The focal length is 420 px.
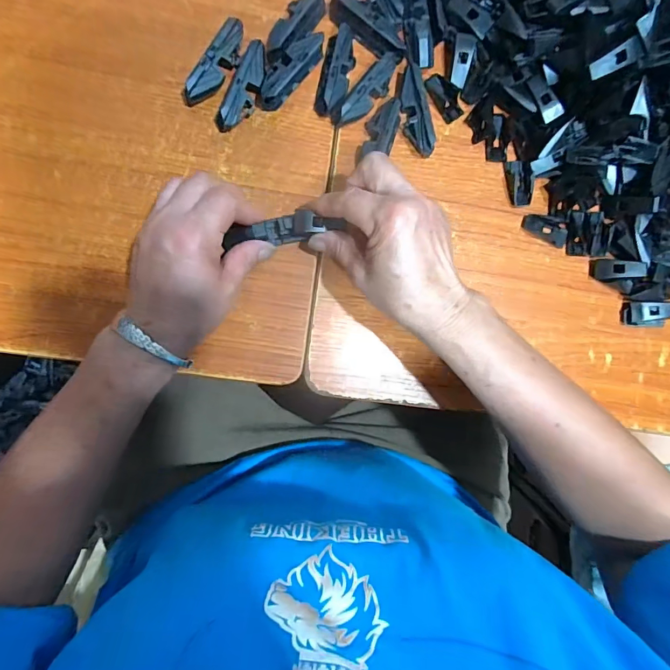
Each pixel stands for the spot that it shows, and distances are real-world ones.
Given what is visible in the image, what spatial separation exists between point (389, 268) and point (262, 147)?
0.550 feet

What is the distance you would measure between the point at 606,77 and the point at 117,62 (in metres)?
0.393

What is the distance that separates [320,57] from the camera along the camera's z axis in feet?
1.165

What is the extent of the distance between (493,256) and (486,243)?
0.53 inches

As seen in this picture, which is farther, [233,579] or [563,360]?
[563,360]

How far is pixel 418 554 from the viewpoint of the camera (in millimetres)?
231

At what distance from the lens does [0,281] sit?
32.2 cm

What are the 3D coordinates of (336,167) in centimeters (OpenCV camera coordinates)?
(0.2, -14.2, 35.5)

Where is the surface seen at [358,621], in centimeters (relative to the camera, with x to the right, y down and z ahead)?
(1.2, 13.8, 20.1)

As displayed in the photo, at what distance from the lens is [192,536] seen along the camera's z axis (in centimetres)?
25.0

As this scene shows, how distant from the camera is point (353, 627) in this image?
198 mm

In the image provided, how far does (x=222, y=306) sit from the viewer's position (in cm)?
29.3

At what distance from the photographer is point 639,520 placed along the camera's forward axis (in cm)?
26.0

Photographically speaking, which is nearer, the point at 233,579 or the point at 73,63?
the point at 233,579

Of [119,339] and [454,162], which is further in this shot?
[454,162]

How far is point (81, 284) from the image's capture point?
32.7 cm

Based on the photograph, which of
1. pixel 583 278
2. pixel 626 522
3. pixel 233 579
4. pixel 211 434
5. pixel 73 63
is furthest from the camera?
pixel 211 434

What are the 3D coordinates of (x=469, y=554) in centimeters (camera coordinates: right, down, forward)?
(7.4, 12.0, 22.8)

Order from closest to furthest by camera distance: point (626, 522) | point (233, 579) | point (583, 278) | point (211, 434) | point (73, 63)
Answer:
point (233, 579) → point (626, 522) → point (73, 63) → point (583, 278) → point (211, 434)

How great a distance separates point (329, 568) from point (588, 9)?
1.462 feet

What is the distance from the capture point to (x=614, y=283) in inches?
15.24

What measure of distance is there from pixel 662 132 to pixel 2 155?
1.796 feet

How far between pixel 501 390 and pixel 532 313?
0.423 feet
